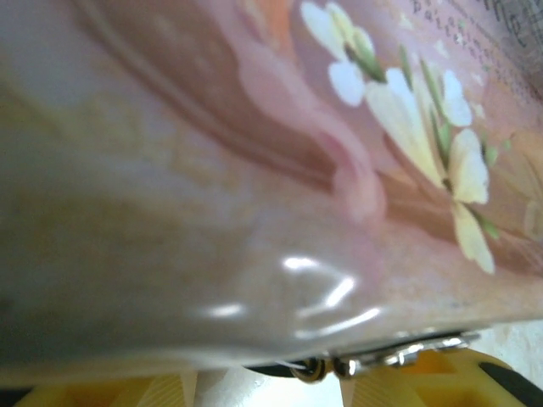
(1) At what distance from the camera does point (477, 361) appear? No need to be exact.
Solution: 65 mm
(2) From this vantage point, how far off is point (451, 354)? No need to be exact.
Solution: 67 mm
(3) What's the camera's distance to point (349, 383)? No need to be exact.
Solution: 78 mm
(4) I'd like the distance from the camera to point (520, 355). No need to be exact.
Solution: 228 mm
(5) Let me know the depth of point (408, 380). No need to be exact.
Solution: 59 mm
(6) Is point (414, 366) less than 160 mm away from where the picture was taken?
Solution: yes
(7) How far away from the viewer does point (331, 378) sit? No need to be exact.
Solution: 130 mm
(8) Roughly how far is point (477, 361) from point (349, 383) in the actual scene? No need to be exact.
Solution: 28 mm
